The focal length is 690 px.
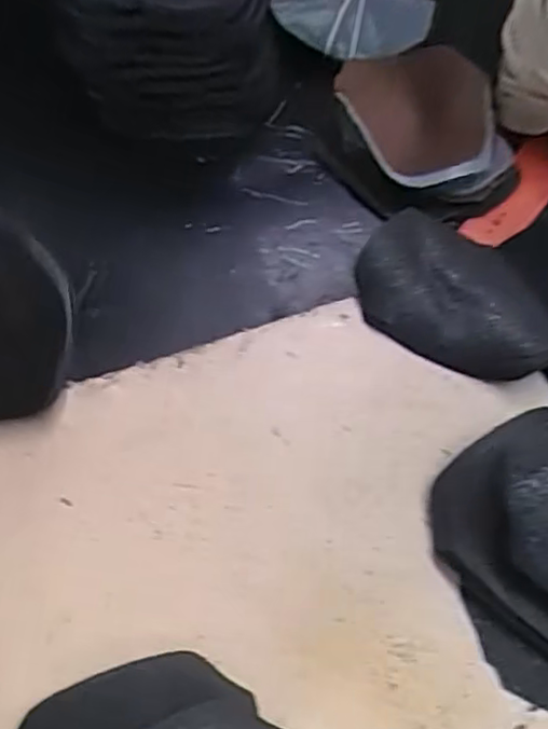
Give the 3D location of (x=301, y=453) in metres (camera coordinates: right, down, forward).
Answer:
(0.012, 0.039, 0.304)

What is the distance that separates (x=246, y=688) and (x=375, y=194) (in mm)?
287

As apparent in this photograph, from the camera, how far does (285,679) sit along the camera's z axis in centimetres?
24.7

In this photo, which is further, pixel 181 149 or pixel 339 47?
pixel 339 47

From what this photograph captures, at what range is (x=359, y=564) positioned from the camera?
10.85 inches

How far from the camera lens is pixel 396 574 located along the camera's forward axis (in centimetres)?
27.6

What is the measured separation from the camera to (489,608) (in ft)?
0.860

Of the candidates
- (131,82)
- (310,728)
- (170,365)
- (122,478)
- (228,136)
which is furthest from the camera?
(228,136)

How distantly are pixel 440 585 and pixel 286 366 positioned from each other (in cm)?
11.8

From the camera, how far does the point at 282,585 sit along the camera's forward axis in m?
0.269

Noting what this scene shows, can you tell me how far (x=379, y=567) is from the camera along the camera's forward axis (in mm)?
276

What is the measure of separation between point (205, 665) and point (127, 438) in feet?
0.335

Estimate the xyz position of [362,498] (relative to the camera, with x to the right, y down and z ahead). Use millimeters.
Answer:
(38, 57, 293)

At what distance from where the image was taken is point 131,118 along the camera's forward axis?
16.94 inches

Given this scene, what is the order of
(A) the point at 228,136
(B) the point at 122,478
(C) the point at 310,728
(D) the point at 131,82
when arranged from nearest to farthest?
1. (C) the point at 310,728
2. (B) the point at 122,478
3. (D) the point at 131,82
4. (A) the point at 228,136

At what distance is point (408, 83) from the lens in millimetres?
447

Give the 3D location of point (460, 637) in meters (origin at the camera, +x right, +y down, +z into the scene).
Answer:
(0.071, 0.105, 0.262)

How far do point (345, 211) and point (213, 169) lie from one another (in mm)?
84

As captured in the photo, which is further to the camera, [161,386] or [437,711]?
[161,386]

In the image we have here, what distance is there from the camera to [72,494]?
0.283 meters

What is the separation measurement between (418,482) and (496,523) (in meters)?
0.043

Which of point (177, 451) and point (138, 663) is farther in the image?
point (177, 451)
